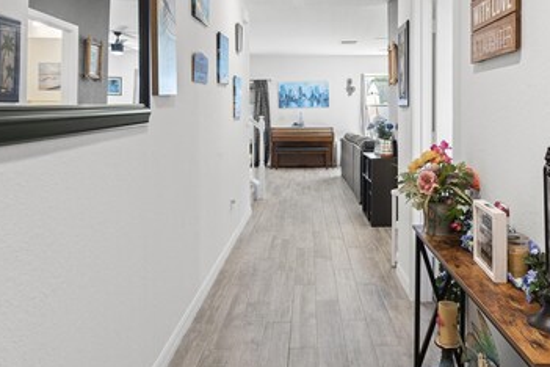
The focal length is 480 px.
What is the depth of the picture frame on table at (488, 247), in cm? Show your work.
Edges: (494, 203), (494, 282)
Actual span ≈ 22.6 cm
Apparent span = 282 - 203 = 79 px
Distance = focal length * actual span / apparent span = 480 * 22.6 / 79 = 137.3 cm
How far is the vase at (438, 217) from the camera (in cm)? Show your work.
Edges: (437, 202), (437, 236)
Actual span ≈ 13.0 cm
Apparent span = 236 - 202 = 34 px
Distance = focal length * actual span / apparent span = 480 * 13.0 / 34 = 183.5 cm
